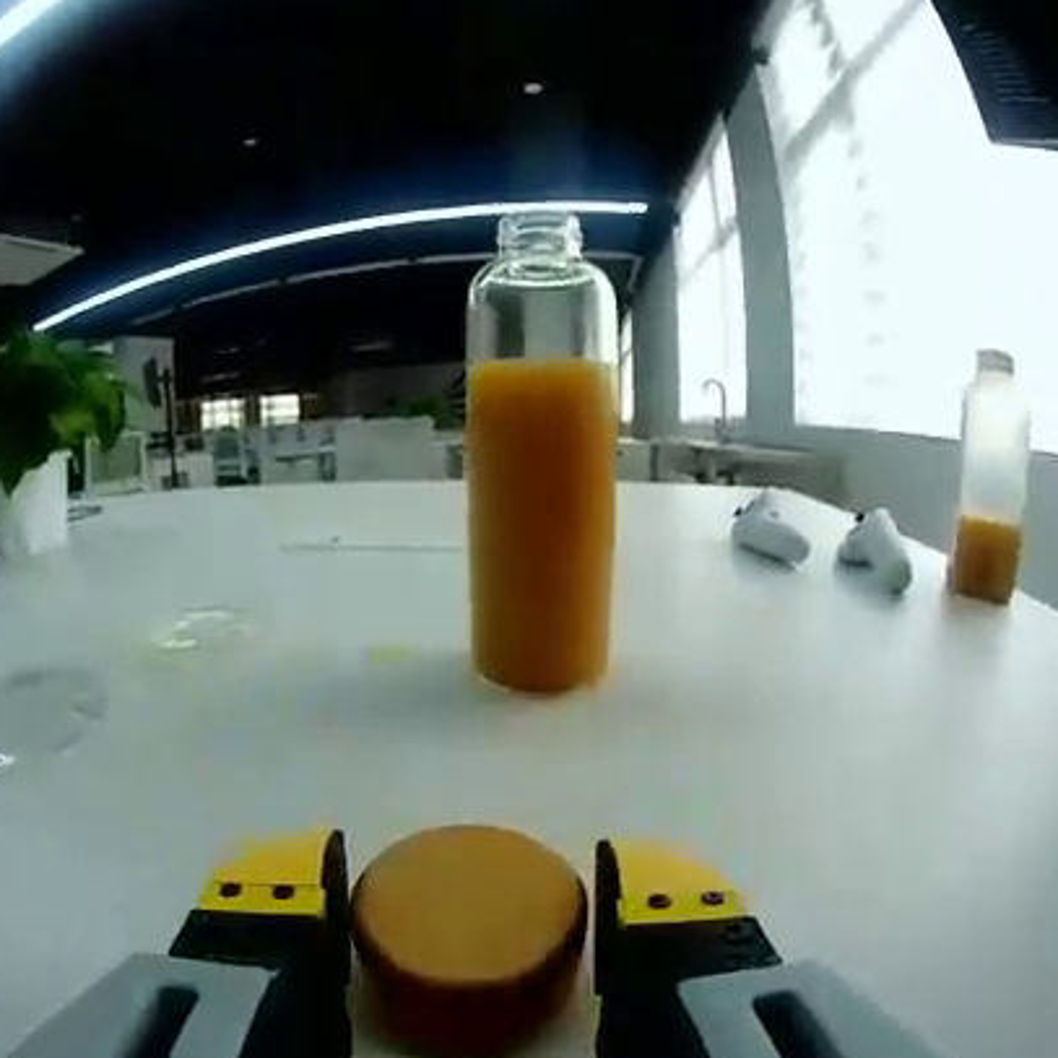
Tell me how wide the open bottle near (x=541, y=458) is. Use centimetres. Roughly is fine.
About 6 centimetres, judging by the image.

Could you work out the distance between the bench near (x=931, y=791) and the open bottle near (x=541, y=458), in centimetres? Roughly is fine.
approx 21 centimetres

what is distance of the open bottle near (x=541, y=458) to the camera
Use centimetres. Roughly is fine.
22 centimetres from the camera.

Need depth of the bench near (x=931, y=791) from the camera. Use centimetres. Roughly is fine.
15 centimetres from the camera.

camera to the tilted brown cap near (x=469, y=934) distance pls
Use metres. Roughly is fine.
The depth is 0.08 metres.

